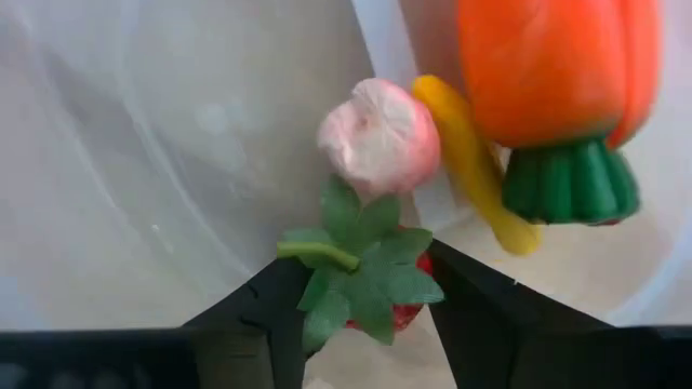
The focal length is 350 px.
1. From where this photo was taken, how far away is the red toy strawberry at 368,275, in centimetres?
8.8 cm
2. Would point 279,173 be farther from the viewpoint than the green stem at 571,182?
yes
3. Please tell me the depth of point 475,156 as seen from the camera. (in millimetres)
98 mm
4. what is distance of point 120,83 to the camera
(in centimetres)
10.8 cm
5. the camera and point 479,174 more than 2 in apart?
yes
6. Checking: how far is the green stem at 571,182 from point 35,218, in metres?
0.164 m
